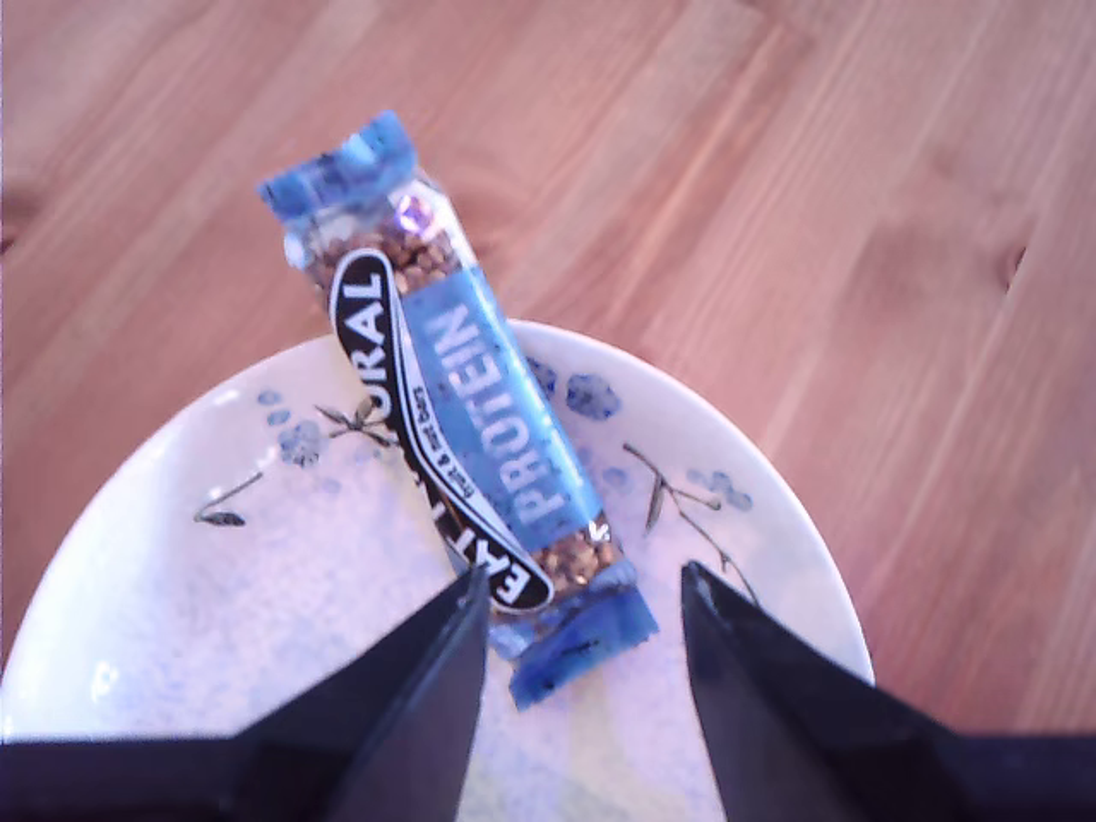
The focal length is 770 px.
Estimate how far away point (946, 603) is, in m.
0.217
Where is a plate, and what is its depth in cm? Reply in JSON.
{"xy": [257, 547], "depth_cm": 20.4}
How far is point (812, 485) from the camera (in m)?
0.227
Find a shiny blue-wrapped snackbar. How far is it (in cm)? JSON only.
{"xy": [374, 235], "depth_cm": 17.6}
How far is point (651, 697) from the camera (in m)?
0.200
